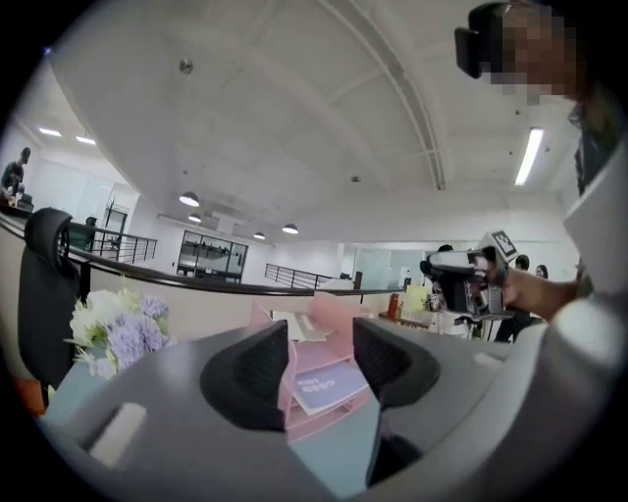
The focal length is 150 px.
**Which one's nearer, the organizer @ (329, 319) or the notebook @ (329, 383)?**
the notebook

**the depth at the surface at (308, 209) (feet)?**
approximately 17.9 ft

**Between the surface at (361, 164) and the surface at (269, 214), which is at greater depth?**
the surface at (269, 214)

